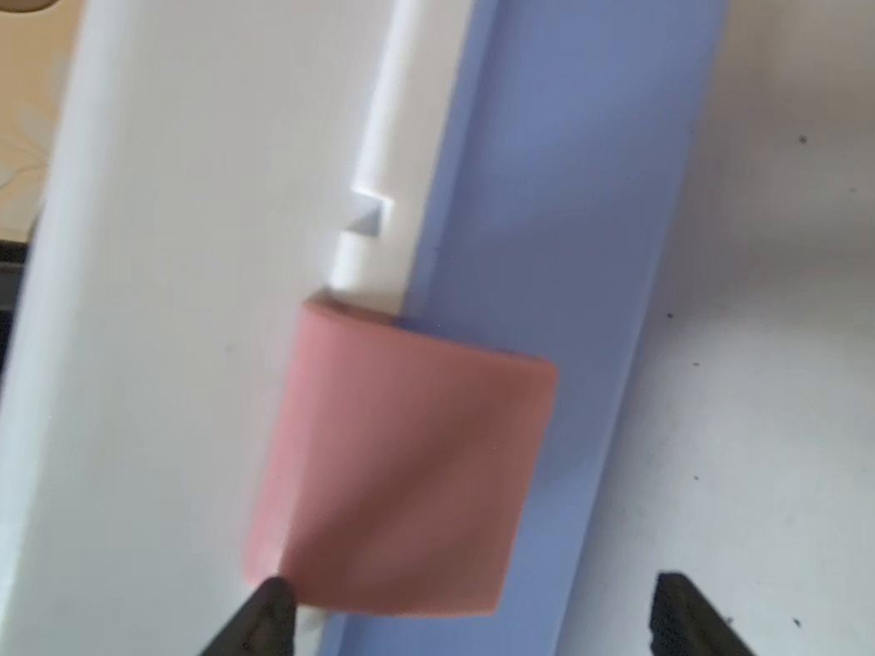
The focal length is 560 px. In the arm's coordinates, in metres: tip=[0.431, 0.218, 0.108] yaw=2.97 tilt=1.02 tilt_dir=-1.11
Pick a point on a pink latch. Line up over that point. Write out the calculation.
Pink latch: at (397, 469)
Spot straight below the gripper: (513, 596)
Offset right in the image ≈ -0.006 m
Offset up in the image ≈ 0.020 m
Image right, in the arm's axes = (cos(yaw), sin(yaw)) = (cos(2.97), sin(2.97)) = (-0.985, 0.171)
Image up, in the arm's axes = (-sin(yaw), cos(yaw)) = (-0.171, -0.985)
Move = offset right * image right + offset up * image up = -0.006 * (-0.985, 0.171) + 0.020 * (-0.171, -0.985) = (0.002, -0.021) m
Target = tip + move = (0.431, 0.218) + (0.002, -0.021) = (0.433, 0.197) m
Length of the move = sqrt(0.002^2 + (-0.021)^2) = 0.021 m
Lined up before the move (within 0.02 m)? 0.021 >= 0.02, so no
